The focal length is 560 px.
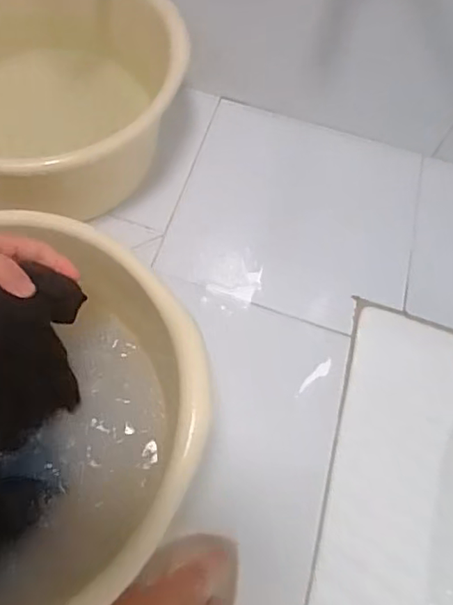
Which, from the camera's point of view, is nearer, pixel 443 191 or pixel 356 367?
pixel 356 367

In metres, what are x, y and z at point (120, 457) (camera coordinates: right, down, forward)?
(-0.101, 0.139, 0.547)

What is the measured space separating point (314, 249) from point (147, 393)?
0.29m

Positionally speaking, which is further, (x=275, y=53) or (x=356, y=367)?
(x=275, y=53)

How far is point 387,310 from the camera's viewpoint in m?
0.70

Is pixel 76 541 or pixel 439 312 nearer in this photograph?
pixel 76 541

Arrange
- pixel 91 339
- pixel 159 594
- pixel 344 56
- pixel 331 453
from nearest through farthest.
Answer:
pixel 159 594, pixel 91 339, pixel 331 453, pixel 344 56

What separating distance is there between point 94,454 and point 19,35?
542 millimetres

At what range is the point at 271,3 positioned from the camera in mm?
710

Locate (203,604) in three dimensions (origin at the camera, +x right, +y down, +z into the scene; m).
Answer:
(-0.021, 0.227, 0.484)

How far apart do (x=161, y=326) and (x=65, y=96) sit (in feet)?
1.26

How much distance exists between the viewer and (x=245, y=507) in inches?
24.81

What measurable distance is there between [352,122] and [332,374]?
0.36m

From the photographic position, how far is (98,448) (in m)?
0.55

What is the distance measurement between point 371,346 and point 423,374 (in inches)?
2.53

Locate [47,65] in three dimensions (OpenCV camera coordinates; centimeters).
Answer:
(-24.9, -33.1, 71.3)

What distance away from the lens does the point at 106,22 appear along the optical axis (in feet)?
2.27

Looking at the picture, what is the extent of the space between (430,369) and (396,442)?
0.305 feet

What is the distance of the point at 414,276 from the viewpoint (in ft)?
2.72

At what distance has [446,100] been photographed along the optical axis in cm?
72.4

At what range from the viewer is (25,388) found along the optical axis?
51.5cm

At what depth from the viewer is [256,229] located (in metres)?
0.74

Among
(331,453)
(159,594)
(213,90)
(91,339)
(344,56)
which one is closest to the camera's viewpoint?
(159,594)
